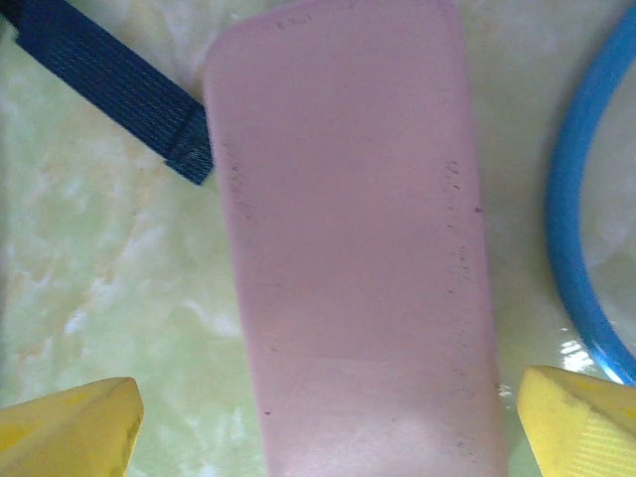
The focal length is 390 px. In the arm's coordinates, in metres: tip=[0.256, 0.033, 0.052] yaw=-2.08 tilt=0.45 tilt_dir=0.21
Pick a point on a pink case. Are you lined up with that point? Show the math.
Pink case: pixel (348, 229)
Spot straight below the gripper: (341, 369)
Gap right in the image ≈ 0.003 m
Gap up in the image ≈ 0.038 m
Image right, in the arm's axes = (cos(yaw), sin(yaw)) = (cos(-2.08), sin(-2.08)) = (-0.487, -0.873)
Image up, in the arm's axes = (-sin(yaw), cos(yaw)) = (0.873, -0.487)
Move = gap right · image right + gap up · image up = 0.003 · (-0.487, -0.873) + 0.038 · (0.873, -0.487) = (0.032, -0.021) m
New position = tip + move = (0.256, 0.033) + (0.032, -0.021) = (0.288, 0.012) m
Distance to move = √(0.032² + (-0.021)²) = 0.038 m
Lined up (within 0.02 m)? 0.038 ≥ 0.02, so no
